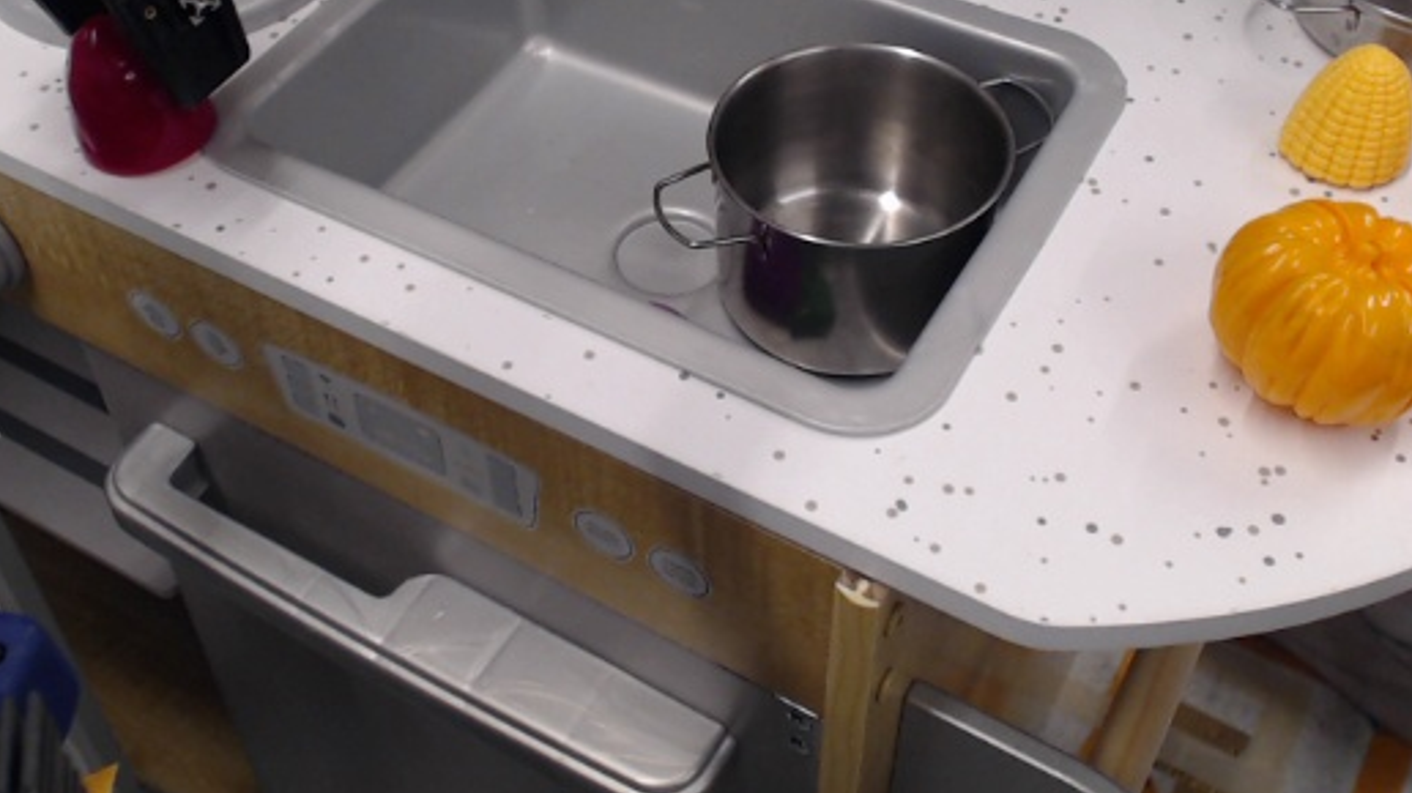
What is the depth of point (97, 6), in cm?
52.0
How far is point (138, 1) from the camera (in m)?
0.448
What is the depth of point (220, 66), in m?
0.490
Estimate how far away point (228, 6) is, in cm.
47.3
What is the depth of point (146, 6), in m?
0.450
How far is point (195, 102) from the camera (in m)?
0.484
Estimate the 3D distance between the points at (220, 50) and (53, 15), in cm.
6.3
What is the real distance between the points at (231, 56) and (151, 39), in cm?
3.7
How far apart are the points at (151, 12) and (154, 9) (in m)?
0.001
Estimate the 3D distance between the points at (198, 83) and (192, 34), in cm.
1.6
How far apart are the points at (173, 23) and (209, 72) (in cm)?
3.0
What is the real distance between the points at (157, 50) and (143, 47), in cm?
0.7
